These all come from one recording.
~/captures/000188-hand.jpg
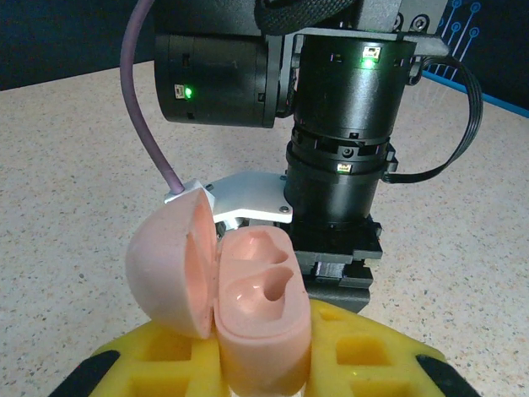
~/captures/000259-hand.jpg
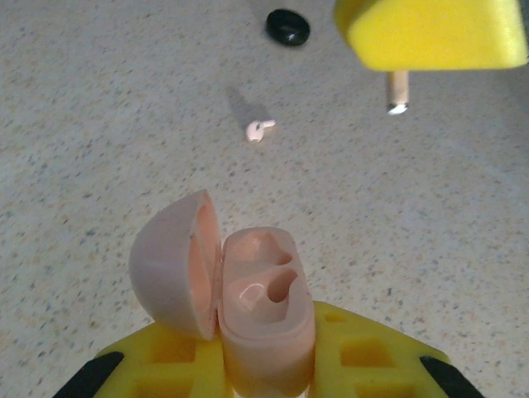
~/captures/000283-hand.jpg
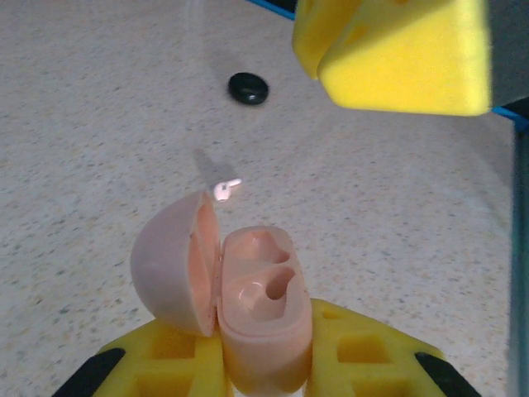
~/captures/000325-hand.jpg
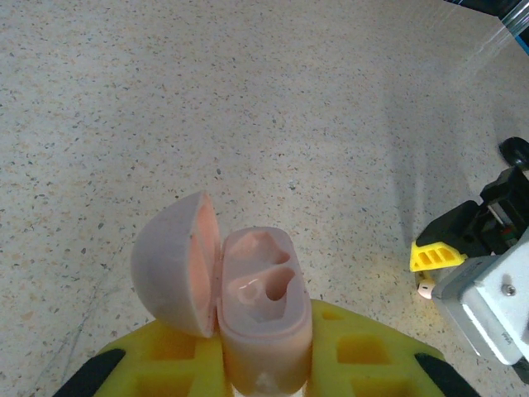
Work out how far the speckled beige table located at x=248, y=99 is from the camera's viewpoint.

Approximately 31.2 cm

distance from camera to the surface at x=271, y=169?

Approximately 28.0 cm

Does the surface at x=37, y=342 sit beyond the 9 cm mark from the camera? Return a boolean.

True

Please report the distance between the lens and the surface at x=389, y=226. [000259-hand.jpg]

Approximately 23.9 cm

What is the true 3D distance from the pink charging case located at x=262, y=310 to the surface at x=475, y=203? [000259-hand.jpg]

Approximately 26.9 cm

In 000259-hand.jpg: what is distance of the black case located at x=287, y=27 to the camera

Approximately 33.7 cm

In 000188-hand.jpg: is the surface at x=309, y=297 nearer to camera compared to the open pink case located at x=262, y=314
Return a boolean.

False

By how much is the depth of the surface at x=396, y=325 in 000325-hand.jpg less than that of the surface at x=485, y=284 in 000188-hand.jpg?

5.6 cm

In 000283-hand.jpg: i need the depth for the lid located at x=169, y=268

Approximately 5.9 cm

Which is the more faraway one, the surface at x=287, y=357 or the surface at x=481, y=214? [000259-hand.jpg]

The surface at x=481, y=214

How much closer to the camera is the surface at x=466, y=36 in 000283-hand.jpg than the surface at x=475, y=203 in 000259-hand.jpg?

21.1 cm

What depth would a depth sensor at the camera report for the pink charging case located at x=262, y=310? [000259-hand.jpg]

Approximately 7.3 cm

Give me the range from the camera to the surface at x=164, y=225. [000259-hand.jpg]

Approximately 7.0 cm

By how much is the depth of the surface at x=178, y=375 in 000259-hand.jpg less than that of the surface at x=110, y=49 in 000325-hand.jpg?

22.6 cm

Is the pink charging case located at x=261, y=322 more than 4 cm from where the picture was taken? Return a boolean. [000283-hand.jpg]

True

